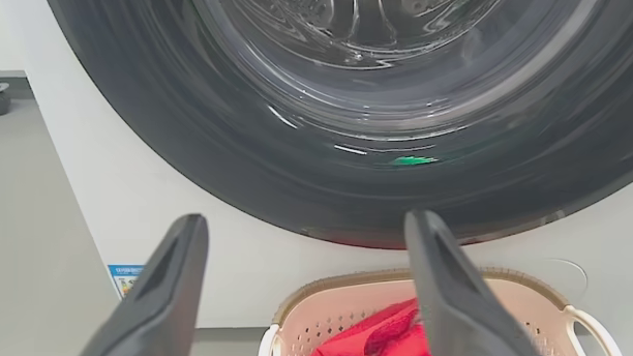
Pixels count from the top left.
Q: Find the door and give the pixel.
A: <103, 33>
